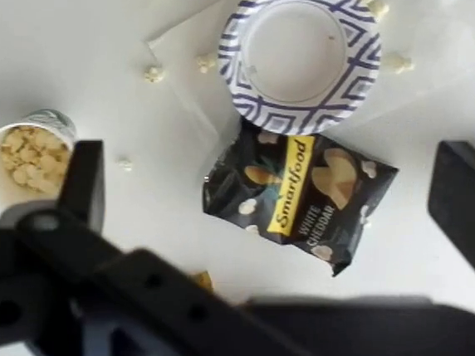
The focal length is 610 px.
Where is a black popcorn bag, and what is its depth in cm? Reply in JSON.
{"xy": [292, 185], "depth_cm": 58.7}
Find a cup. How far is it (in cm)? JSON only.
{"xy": [1, 193], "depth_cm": 54.1}
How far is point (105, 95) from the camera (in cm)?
60.4
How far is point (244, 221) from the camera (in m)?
0.579
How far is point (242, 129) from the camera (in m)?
0.583
